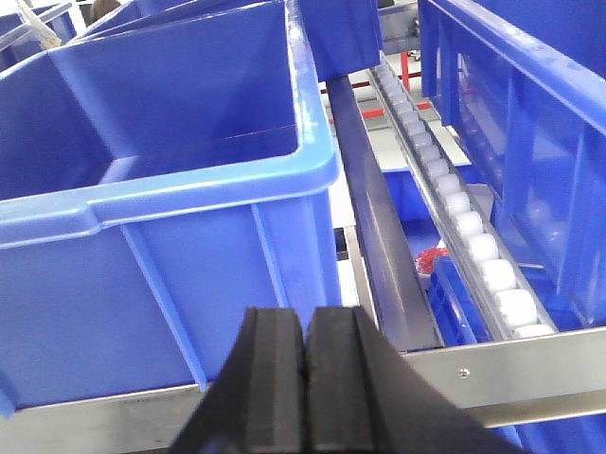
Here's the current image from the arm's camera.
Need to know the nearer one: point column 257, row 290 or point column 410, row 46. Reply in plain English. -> Point column 257, row 290.
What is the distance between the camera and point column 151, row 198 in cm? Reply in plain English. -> It's about 22.1 cm away.
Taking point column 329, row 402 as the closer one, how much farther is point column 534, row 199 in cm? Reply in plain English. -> By about 29.2 cm.
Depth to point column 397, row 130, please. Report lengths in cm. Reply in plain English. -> Its depth is about 66.7 cm.
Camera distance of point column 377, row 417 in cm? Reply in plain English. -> Somewhere near 7.3 cm.
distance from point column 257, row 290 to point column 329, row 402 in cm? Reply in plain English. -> Roughly 18.7 cm in a straight line.
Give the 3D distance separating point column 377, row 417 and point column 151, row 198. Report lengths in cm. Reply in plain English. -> approx 17.3 cm
